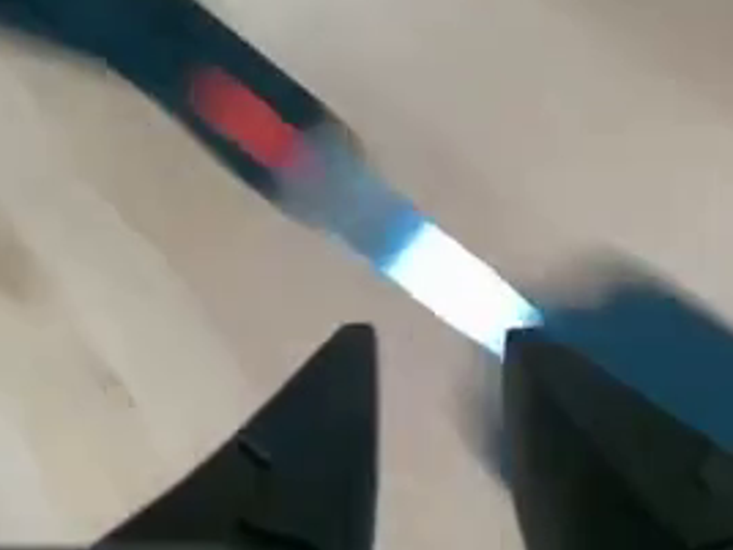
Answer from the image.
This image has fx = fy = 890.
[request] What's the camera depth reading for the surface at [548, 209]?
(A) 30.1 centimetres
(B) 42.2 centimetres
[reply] (A)
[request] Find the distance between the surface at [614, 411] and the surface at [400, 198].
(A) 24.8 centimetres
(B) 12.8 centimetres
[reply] (A)
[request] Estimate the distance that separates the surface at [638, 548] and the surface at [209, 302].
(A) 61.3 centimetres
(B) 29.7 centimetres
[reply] (B)
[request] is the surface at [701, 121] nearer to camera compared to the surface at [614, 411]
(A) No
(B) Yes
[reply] (A)
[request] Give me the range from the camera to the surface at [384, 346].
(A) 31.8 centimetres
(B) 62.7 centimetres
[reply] (A)
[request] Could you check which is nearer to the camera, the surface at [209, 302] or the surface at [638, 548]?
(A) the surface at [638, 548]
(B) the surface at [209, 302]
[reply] (A)
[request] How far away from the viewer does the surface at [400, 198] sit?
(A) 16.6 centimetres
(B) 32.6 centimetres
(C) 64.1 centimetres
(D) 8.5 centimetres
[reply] (B)
